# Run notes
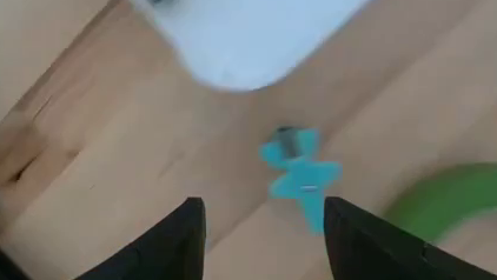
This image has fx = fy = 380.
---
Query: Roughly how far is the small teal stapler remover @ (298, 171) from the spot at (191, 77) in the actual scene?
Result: It's about 7.9 centimeters.
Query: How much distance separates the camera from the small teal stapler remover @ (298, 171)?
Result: 20.9 centimeters, roughly.
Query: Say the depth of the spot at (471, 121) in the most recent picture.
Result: I'd say 21.3 centimeters.
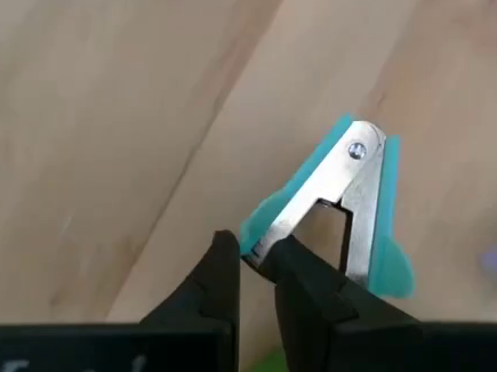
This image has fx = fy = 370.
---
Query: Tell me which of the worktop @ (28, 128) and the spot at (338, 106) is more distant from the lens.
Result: It would be the spot at (338, 106).
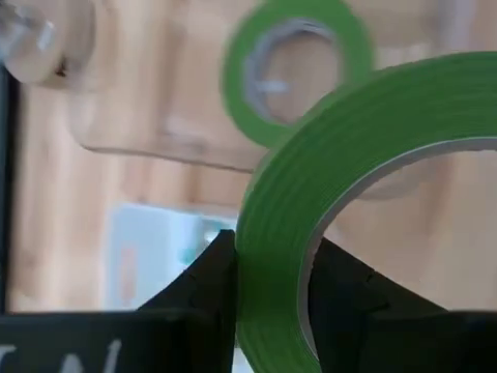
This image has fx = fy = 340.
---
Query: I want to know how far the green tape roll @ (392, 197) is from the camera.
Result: Depth: 26.0 centimeters.
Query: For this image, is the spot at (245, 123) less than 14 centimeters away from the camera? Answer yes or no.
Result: No.
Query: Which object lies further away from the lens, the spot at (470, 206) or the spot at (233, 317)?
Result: The spot at (470, 206), it's more distant.
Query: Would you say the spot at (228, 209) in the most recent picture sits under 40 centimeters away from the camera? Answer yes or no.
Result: Yes.
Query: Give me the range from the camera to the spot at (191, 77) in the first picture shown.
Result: The depth is 21.2 centimeters.
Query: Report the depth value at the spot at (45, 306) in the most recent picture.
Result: It's about 46.0 centimeters away.
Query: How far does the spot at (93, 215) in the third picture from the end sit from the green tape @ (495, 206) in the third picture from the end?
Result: Around 21.6 centimeters.
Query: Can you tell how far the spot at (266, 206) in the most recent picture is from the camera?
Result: About 8.5 centimeters.
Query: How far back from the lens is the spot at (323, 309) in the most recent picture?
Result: It's roughly 8.2 centimeters from the lens.
